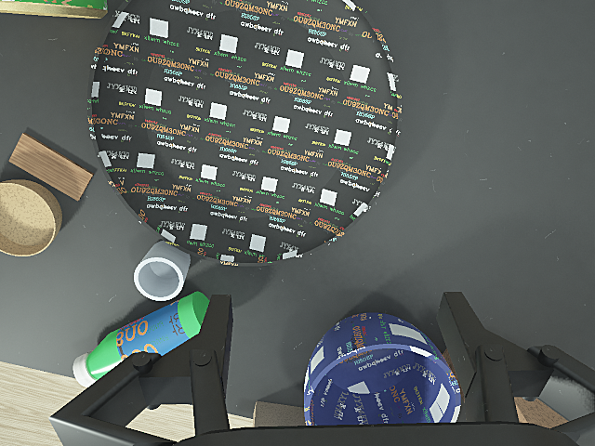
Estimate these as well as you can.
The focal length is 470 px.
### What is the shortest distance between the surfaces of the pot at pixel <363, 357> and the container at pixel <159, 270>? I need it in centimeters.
approx. 13.0 cm

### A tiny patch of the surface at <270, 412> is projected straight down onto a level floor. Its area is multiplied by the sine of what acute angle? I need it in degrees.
approx. 0 degrees

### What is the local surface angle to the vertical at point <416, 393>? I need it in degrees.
approx. 20 degrees

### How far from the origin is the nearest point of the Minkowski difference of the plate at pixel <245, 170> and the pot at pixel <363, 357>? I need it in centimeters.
approx. 7.4 cm

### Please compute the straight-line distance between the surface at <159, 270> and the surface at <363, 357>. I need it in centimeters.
approx. 21.5 cm

